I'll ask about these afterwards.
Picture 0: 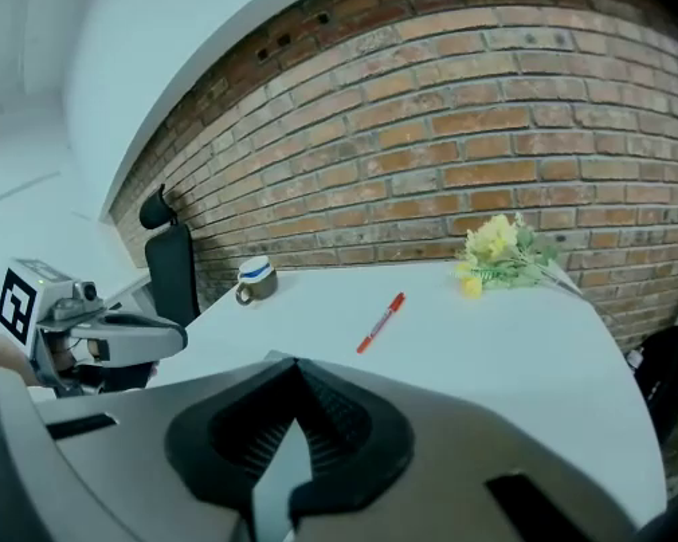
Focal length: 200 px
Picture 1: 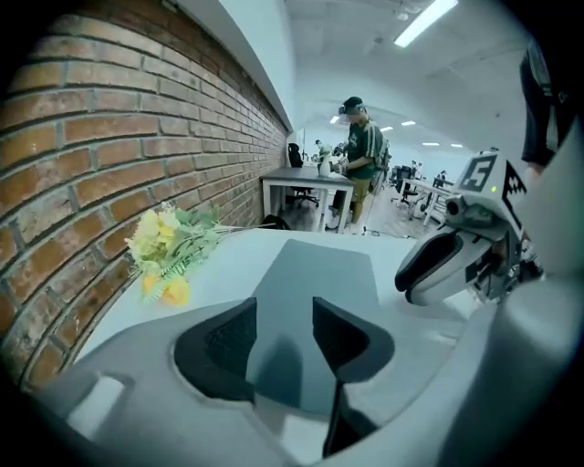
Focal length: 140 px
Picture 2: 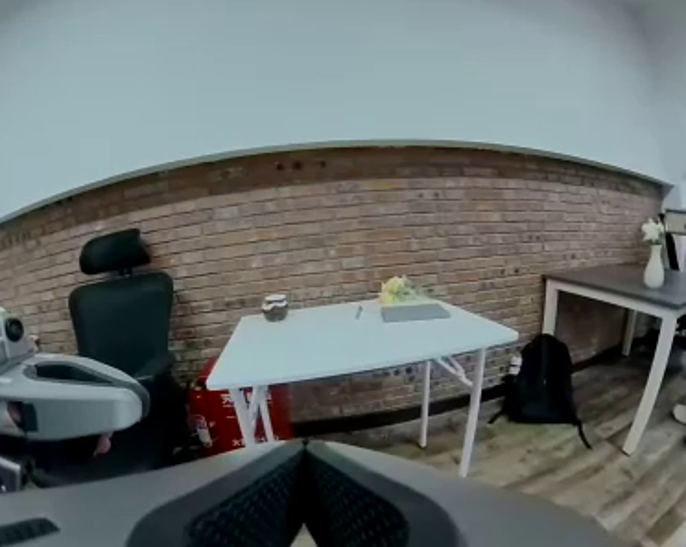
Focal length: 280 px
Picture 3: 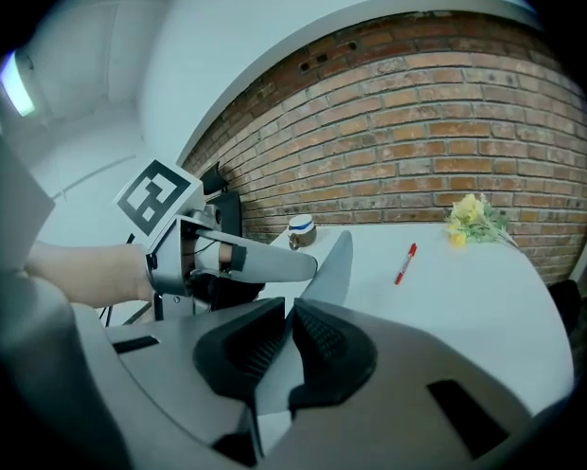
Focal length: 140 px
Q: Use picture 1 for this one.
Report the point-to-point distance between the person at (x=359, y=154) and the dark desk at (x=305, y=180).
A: Approx. 86 cm
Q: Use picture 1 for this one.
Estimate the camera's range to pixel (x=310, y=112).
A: Approx. 291 cm
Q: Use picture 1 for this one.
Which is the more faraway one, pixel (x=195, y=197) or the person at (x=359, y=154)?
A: The person at (x=359, y=154)
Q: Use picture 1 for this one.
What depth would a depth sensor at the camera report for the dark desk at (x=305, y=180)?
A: Approx. 110 cm
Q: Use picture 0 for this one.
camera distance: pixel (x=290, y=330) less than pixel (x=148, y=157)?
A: Yes
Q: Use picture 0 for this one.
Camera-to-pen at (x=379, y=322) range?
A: Approx. 32 cm
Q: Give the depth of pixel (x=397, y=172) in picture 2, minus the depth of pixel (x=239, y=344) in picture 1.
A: 125 cm
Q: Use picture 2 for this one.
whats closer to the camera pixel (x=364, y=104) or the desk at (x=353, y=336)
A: The desk at (x=353, y=336)
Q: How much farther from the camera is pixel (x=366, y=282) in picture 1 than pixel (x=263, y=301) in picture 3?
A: 8 cm
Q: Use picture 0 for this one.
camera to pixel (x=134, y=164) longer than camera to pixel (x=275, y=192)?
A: Yes
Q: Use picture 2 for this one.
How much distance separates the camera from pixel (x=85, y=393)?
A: Approx. 11 cm
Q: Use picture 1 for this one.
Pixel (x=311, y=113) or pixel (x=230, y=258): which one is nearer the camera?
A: Pixel (x=230, y=258)
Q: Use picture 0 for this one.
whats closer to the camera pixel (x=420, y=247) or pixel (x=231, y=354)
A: Pixel (x=231, y=354)
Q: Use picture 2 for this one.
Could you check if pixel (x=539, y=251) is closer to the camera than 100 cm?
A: No
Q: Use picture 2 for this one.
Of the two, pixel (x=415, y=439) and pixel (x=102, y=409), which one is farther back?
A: Pixel (x=415, y=439)
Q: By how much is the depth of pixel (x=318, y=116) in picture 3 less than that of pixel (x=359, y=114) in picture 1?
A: 69 cm
